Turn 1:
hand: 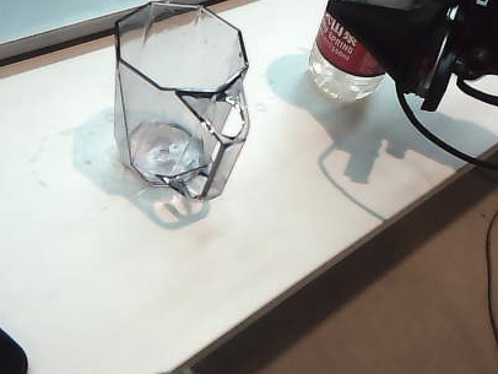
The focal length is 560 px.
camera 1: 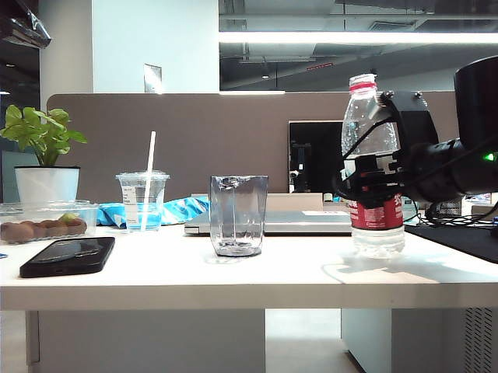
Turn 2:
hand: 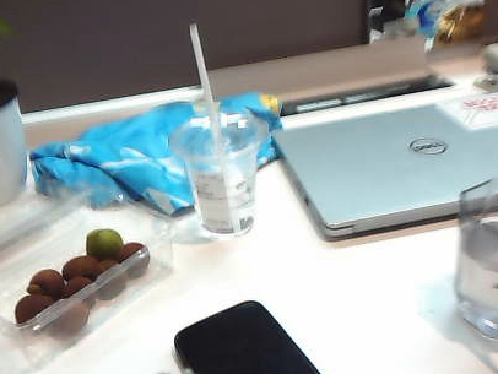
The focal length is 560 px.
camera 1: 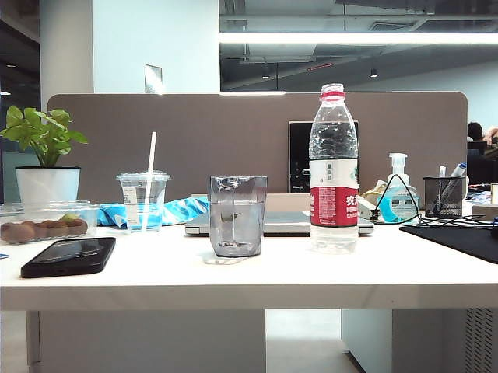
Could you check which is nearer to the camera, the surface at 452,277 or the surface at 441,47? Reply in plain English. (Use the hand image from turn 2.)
the surface at 452,277
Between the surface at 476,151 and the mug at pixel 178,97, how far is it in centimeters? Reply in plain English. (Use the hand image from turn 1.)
About 29.4 centimetres.
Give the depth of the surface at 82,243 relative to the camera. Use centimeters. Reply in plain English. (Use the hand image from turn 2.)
Roughly 58.4 centimetres from the viewpoint.
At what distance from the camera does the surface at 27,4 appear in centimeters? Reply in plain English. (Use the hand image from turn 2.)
Around 78.7 centimetres.
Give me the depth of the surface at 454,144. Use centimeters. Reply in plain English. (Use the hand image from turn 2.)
Its depth is about 66.2 centimetres.
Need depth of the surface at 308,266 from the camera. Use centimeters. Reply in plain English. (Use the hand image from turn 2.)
It's roughly 52.5 centimetres from the lens.
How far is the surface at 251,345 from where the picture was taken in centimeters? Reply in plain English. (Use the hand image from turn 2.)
About 43.3 centimetres from the camera.
